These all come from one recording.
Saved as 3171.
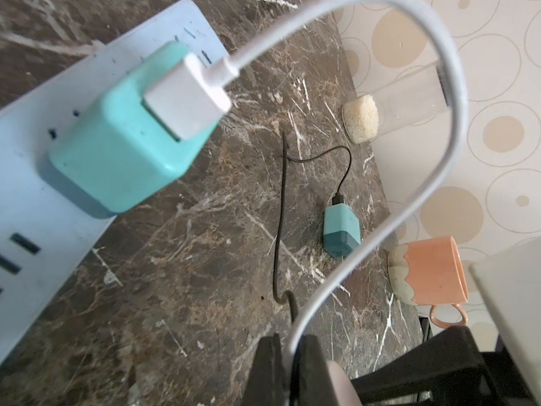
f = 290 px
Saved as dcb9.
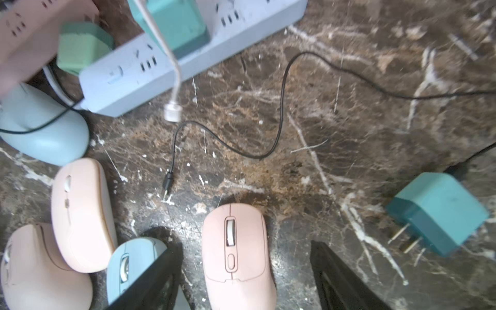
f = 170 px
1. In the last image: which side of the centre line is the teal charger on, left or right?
right
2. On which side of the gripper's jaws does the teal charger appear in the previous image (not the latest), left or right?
left
